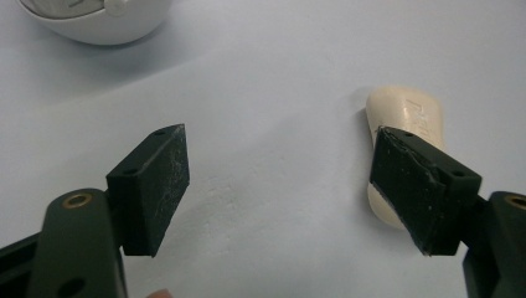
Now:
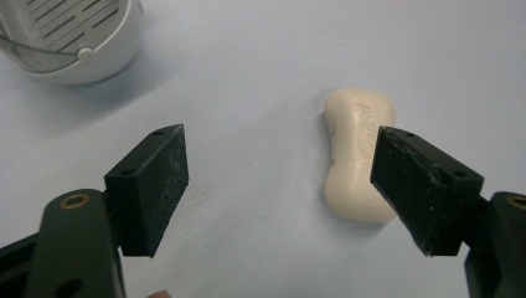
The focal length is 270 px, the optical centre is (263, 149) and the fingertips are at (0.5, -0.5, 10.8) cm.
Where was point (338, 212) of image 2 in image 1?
[384, 218]
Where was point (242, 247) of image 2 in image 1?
[270, 252]
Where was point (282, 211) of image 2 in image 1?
[316, 213]
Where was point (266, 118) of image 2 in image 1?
[300, 110]
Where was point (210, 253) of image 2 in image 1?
[232, 256]
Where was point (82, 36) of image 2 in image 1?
out of view
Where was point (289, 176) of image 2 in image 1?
[325, 175]
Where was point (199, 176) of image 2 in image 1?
[223, 165]
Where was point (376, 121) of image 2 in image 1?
[428, 119]
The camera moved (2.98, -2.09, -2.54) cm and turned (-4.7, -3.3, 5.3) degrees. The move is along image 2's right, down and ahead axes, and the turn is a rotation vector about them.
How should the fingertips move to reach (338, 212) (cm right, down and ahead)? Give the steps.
Same point in image 1: (384, 218)
Lens distortion: small
Corrected for the turn = (384, 218) rotated by (4.7, 3.3, -5.3) degrees = (406, 184)
Disparity in x = 406 - 338 = 68 px
Pixels from centre = 406 - 263 = 143 px
Depth = (focal length * move right - pixels from centre * move ahead) / disparity = (270 * 2.98 - 143 * (-2.54)) / 68 = (804.6 - (-363.22)) / 68 = 1167.82 / 68 = 17.2 cm
Right of the camera = (x - centre x) * depth / focal length = (338 - 263) * 17.2 / 270 = 4.8 cm
Down from the camera = (y - centre y) * depth / focal length = (212 - 149) * 17.2 / 270 = 4.0 cm
Offset = (right, down, depth) - fingertips = (4.8, 4.0, 17.2) - (0.5, -0.5, 10.8) = (4.3, 4.5, 6.4) cm
Between the fingers? no
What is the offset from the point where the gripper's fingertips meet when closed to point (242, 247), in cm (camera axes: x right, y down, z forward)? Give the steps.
Same point in image 1: (270, 252)
Lens distortion: small
Corrected for the turn = (270, 252) rotated by (4.7, 3.3, -5.3) degrees = (293, 226)
Disparity in x = 293 - 242 = 51 px
Pixels from centre = 293 - 263 = 30 px
Depth = (focal length * move right - pixels from centre * move ahead) / disparity = (270 * 2.98 - 30 * (-2.54)) / 51 = (804.6 - (-76.2)) / 51 = 880.8 / 51 = 17.3 cm
Right of the camera = (x - centre x) * depth / focal length = (242 - 263) * 17.3 / 270 = -1.3 cm
Down from the camera = (y - centre y) * depth / focal length = (247 - 149) * 17.3 / 270 = 6.3 cm
Offset = (right, down, depth) - fingertips = (-1.3, 6.3, 17.3) - (0.5, -0.5, 10.8) = (-1.8, 6.8, 6.5) cm
Between the fingers? no
